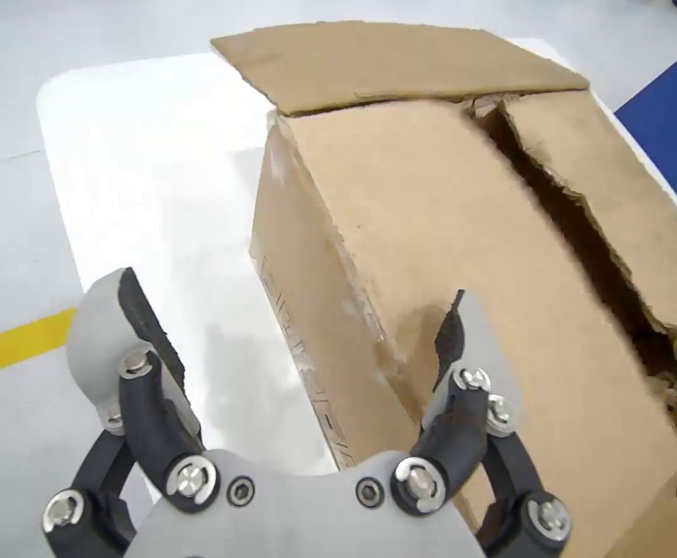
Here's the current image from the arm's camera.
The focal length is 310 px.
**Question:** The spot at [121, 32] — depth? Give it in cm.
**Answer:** 117.3 cm

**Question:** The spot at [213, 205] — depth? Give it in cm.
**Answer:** 29.0 cm

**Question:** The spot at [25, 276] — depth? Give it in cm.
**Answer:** 75.7 cm

